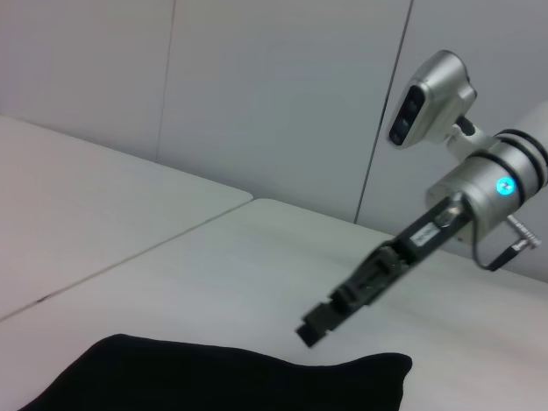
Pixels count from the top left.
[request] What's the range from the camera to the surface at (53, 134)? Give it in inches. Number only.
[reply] 40.1
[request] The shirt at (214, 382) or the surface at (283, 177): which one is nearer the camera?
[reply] shirt at (214, 382)
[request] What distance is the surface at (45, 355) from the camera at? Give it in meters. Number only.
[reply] 0.402
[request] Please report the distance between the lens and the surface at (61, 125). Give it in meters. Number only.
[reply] 1.034
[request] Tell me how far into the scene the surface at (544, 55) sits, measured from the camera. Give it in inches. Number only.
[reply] 29.3
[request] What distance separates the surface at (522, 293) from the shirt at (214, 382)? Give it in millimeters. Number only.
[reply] 495
